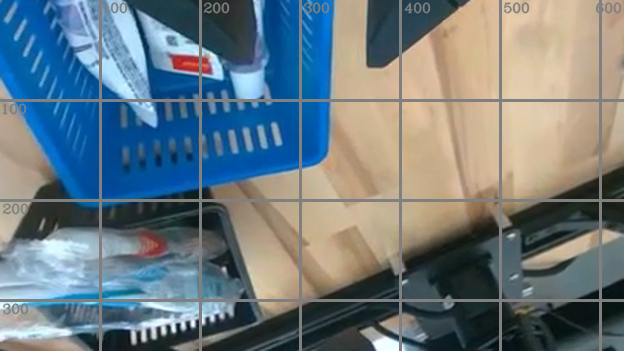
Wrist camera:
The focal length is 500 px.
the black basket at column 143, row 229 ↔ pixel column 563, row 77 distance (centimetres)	28.7
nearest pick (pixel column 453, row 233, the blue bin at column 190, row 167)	blue bin at column 190, row 167
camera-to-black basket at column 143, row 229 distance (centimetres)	27.8
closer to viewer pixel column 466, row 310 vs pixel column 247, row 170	pixel column 247, row 170
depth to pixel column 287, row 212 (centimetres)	37.3
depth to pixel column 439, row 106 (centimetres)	32.2
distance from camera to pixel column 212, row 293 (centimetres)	33.3
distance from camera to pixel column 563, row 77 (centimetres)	33.0
